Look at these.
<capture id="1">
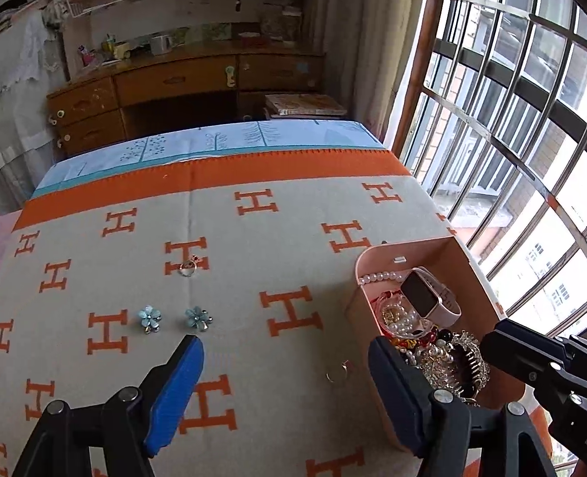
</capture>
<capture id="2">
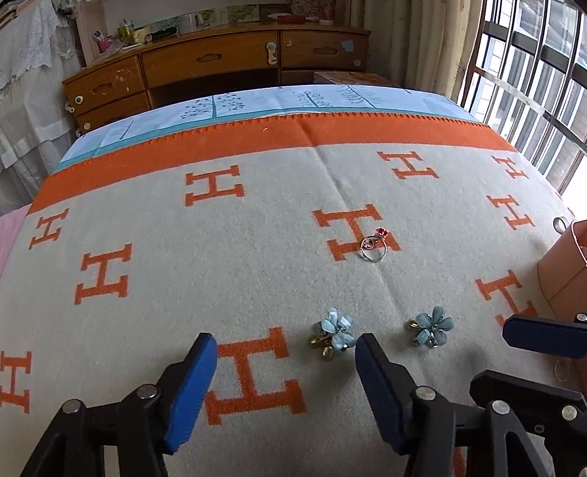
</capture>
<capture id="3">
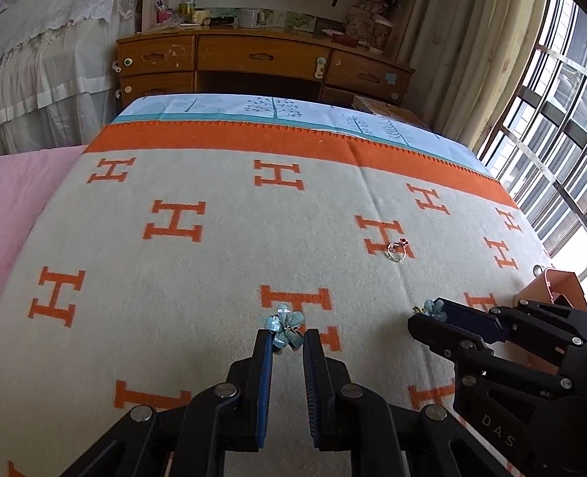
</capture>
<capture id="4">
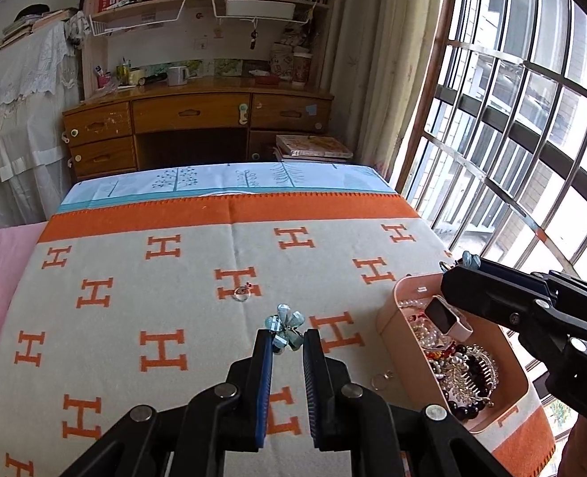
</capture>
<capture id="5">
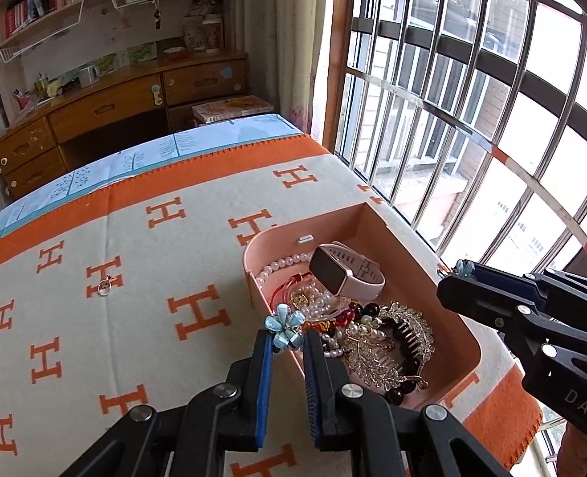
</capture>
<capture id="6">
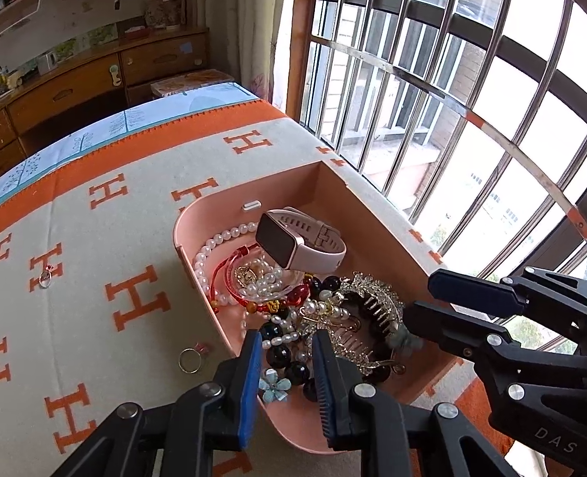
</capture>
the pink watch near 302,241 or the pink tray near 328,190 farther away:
the pink tray
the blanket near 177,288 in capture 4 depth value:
28 cm
